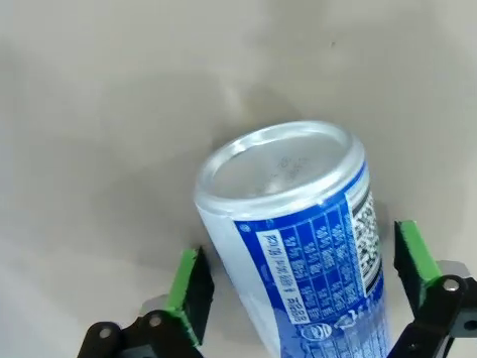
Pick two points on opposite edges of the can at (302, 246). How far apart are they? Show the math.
True size ≈ 5.0 cm
Endpoints: (221, 259), (378, 235)
Size in the image = √((378 - 221)² + (259 - 235)²) = 159 px
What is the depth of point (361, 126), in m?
0.13
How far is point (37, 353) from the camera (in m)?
0.18
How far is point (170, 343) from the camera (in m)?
0.09
